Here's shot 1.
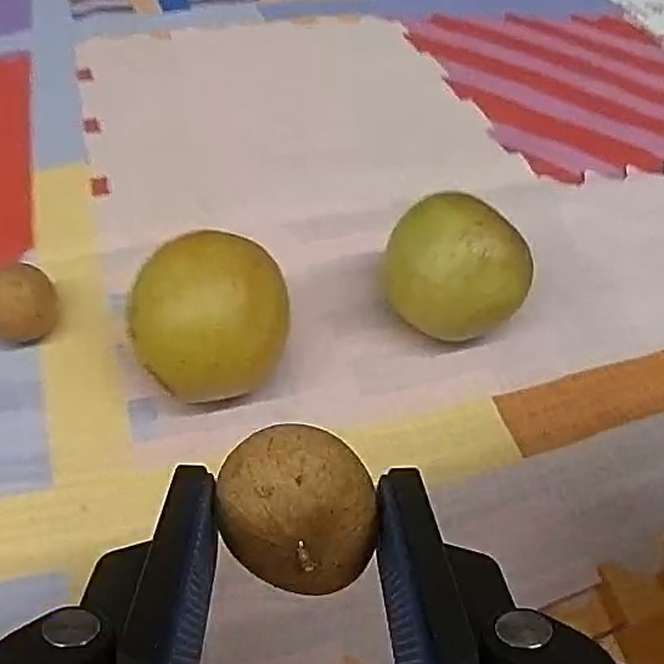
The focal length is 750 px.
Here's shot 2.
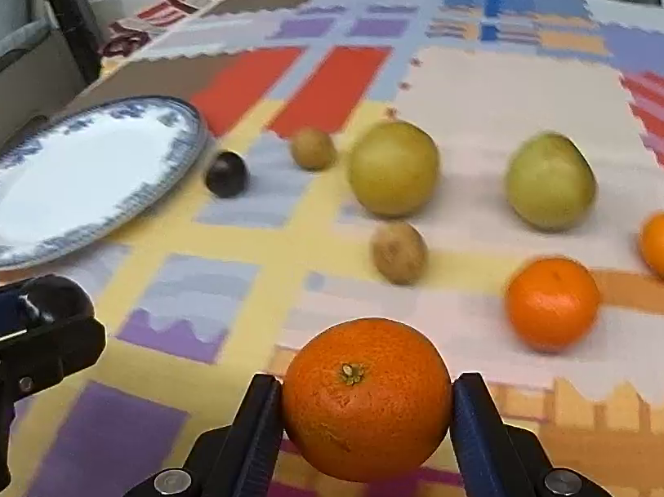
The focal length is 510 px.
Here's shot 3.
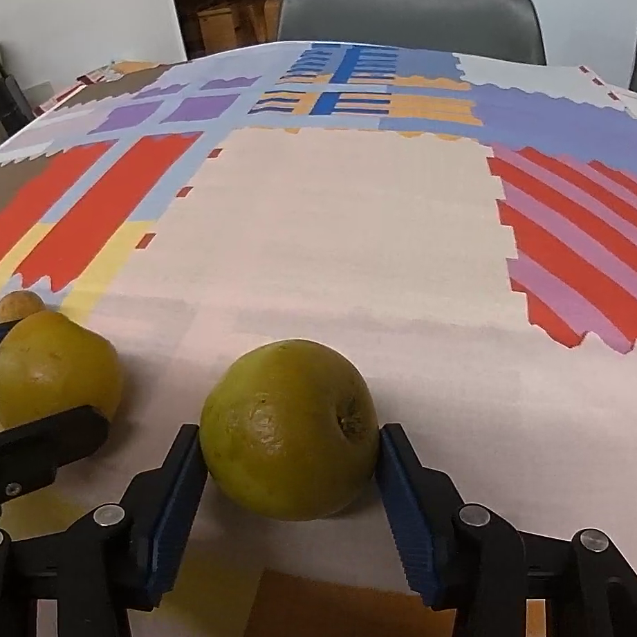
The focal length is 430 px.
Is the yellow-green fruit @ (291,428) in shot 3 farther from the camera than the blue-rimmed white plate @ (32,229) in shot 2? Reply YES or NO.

NO.

